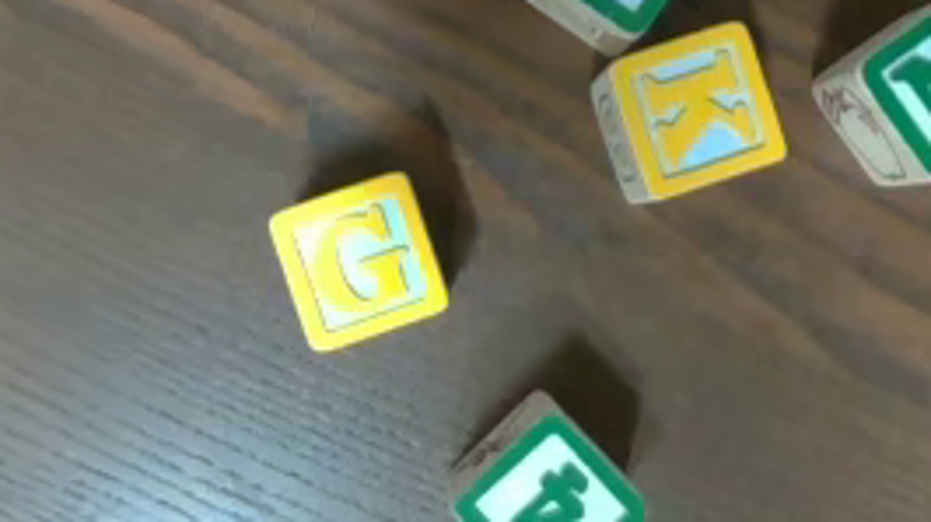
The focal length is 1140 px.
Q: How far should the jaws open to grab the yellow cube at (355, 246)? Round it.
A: 0.03 m
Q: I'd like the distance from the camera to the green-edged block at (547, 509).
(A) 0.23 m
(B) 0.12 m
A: A
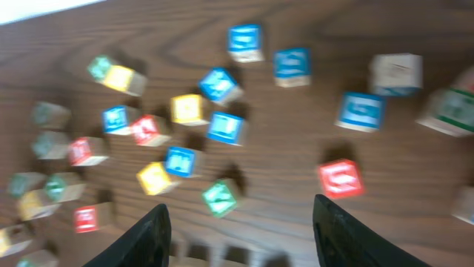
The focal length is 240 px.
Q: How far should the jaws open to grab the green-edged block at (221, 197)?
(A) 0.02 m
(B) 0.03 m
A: B
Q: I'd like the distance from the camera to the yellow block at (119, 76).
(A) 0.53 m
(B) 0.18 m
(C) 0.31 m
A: C
